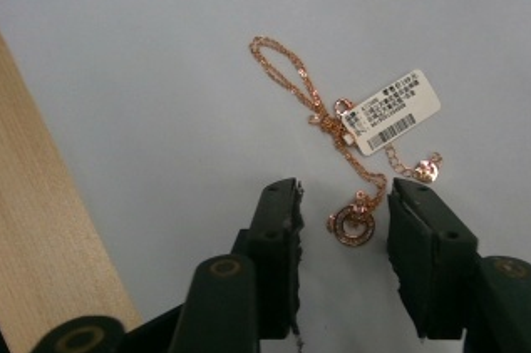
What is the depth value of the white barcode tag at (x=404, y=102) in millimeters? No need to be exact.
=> It's about 116 millimeters away.
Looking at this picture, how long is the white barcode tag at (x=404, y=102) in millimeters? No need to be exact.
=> Somewhere around 30 millimeters.
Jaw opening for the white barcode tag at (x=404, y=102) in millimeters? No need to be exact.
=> I'd put it at 14 millimeters.
